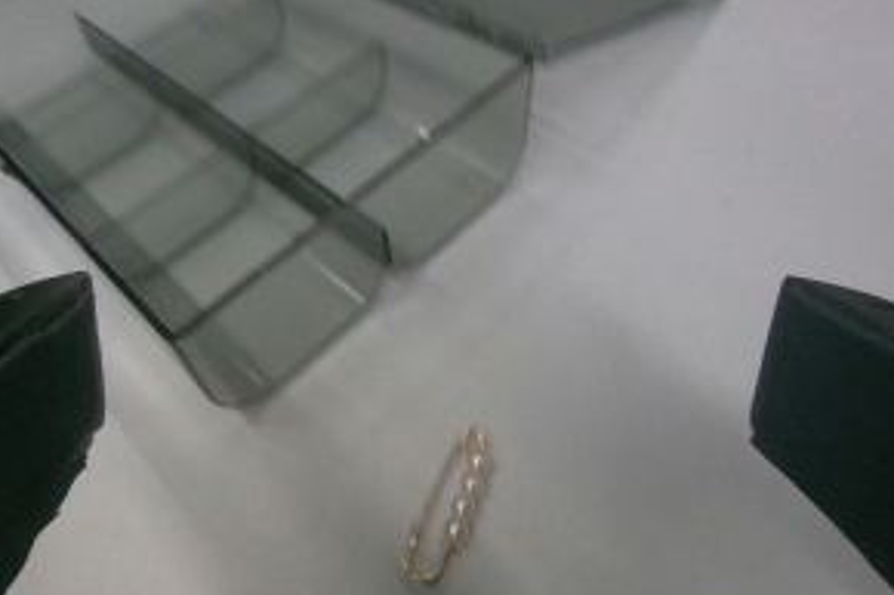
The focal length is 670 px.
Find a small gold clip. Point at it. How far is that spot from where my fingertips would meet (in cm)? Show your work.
Where the fingertips would meet: at (409, 300), depth ≈ 11.2 cm
Small gold clip: at (473, 445), depth ≈ 16.5 cm
Ahead = object depth - fingertip depth = 16.5 - 11.2 = 5.3 cm
Right of the fingertips ≈ 2.0 cm
Down from the fingertips ≈ 3.9 cm
Total distance = √(ahead² + right² + down²) = √(5.3² + 2.0² + 3.9²) = 6.9 cm
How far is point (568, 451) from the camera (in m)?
0.161
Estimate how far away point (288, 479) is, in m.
0.166
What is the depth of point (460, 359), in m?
0.180
